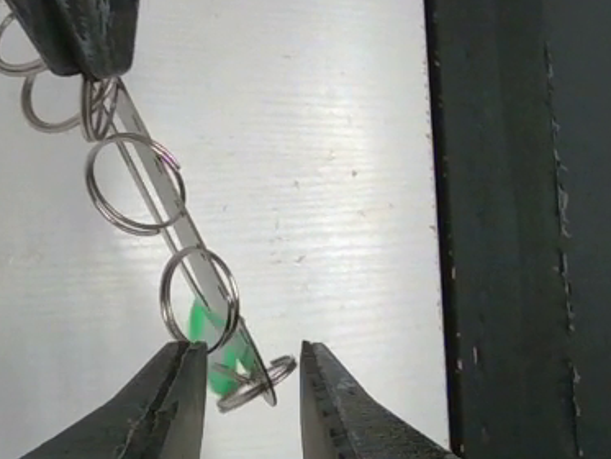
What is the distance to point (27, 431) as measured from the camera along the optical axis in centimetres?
28.8

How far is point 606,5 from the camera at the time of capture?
0.40 m

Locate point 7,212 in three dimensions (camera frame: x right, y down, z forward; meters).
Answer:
(-0.128, -0.007, 0.298)

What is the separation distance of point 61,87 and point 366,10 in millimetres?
151

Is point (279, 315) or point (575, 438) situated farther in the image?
point (575, 438)

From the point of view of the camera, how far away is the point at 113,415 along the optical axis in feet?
0.32

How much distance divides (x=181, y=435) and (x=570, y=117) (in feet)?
1.08

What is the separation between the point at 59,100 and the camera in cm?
31.0

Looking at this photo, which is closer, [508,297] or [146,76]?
[146,76]

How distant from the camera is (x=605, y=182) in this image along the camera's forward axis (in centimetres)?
38.3

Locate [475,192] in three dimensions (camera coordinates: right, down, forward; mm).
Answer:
(84, -18, 362)

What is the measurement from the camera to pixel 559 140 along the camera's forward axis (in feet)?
1.24

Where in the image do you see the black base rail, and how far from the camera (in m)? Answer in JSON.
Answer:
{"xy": [544, 171], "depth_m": 0.374}

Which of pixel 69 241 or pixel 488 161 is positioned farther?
pixel 488 161

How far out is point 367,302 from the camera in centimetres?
33.8

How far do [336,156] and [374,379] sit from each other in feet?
0.35

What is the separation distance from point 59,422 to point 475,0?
0.29 m

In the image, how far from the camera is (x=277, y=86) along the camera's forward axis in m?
0.34
